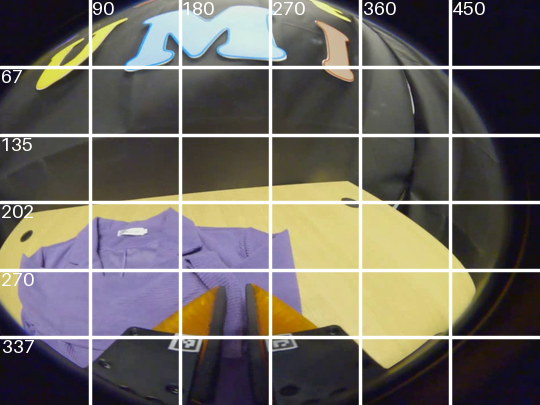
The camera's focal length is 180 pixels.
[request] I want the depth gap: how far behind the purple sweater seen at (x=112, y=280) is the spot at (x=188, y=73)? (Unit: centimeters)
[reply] 11.2 cm
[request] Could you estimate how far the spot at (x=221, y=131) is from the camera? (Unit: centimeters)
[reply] 37.2 cm
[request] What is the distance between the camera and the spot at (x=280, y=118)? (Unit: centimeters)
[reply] 40.5 cm
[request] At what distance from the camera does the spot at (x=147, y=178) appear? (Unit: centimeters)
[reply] 35.8 cm
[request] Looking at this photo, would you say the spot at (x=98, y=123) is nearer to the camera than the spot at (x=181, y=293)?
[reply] Nope
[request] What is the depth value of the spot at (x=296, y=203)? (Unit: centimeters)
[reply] 42.3 cm
